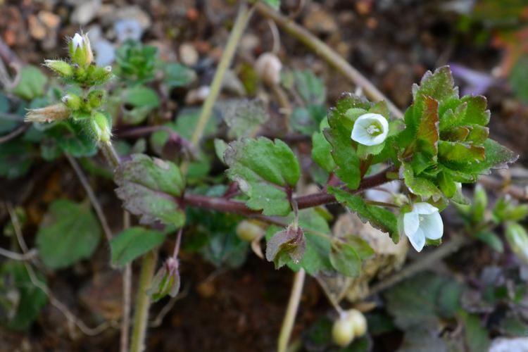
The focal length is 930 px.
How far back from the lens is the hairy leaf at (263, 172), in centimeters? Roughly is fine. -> 13
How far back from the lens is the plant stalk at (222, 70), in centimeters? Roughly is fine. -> 16
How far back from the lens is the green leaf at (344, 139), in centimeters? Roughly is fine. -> 12
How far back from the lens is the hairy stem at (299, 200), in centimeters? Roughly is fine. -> 13
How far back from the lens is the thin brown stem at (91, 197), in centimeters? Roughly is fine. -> 16
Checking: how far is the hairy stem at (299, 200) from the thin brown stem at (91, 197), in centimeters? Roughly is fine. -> 5
